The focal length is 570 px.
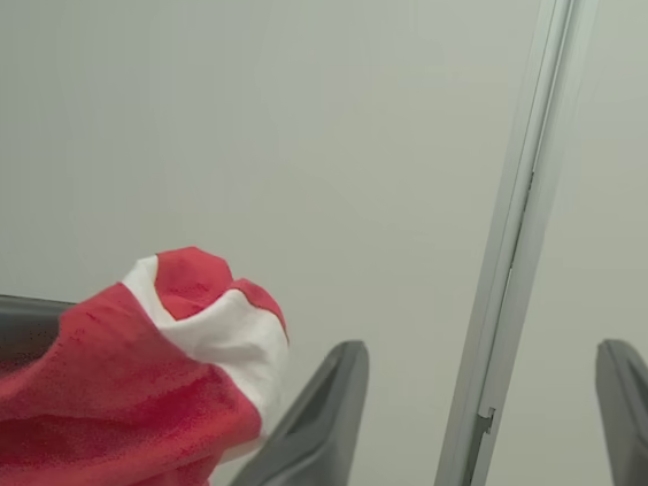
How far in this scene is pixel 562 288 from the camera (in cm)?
65.5

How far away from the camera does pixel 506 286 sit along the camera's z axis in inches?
27.37

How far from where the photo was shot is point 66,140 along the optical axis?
1.015 m

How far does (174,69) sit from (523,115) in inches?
20.53

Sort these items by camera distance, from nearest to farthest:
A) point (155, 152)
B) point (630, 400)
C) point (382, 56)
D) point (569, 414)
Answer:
point (630, 400)
point (569, 414)
point (382, 56)
point (155, 152)

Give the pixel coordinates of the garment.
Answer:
[71,465]

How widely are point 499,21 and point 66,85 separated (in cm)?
67.6

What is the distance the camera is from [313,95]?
0.833 metres

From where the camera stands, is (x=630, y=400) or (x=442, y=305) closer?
(x=630, y=400)

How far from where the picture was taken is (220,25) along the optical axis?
2.977 ft

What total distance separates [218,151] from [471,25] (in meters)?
0.396

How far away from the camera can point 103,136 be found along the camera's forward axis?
3.229 ft

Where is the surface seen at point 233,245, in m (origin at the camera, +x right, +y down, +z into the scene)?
(-0.122, 0.006, 0.868)

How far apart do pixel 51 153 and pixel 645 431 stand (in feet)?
3.512

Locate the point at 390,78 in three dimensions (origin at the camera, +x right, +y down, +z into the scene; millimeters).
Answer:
(90, -218, 784)

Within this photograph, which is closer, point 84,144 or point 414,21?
point 414,21

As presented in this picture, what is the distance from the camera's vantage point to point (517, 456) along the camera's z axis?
66.2cm

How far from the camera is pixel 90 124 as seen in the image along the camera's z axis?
0.997 meters
